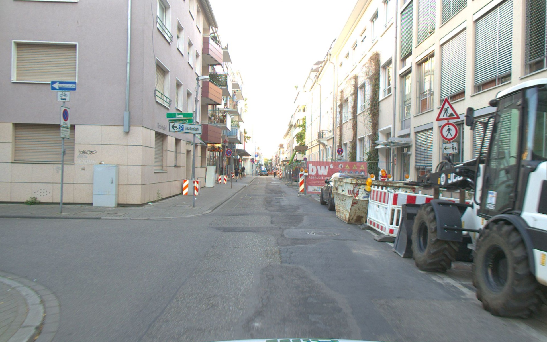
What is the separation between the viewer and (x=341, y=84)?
45.8 metres

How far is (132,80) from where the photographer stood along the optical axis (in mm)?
16523

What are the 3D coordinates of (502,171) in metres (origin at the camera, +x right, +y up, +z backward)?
(2.70, -0.04, -5.53)

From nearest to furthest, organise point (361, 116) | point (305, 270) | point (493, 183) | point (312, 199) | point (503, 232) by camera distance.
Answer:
1. point (503, 232)
2. point (493, 183)
3. point (305, 270)
4. point (312, 199)
5. point (361, 116)

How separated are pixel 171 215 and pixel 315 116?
55.4 meters

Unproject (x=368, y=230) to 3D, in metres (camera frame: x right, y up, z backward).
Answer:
(2.27, -1.50, -11.52)

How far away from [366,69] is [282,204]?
14487 mm

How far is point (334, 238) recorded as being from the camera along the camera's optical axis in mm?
9892

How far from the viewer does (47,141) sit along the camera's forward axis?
16.6m

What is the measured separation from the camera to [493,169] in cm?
591

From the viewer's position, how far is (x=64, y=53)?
54.7ft

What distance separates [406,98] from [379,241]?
16422 millimetres

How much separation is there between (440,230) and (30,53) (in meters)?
15.5

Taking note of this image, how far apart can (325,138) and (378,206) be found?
4210cm

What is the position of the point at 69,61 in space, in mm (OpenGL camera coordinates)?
(-7549, 3686, -16678)

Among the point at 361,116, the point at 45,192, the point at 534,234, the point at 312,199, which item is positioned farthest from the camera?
the point at 361,116

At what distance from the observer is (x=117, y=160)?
649 inches

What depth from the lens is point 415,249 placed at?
24.9 feet

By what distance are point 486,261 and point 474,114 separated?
1.94m

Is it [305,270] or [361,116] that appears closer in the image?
[305,270]

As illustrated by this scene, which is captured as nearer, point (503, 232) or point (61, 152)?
point (503, 232)

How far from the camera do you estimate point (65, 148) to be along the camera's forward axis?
1666cm

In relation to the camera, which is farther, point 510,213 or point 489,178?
point 489,178
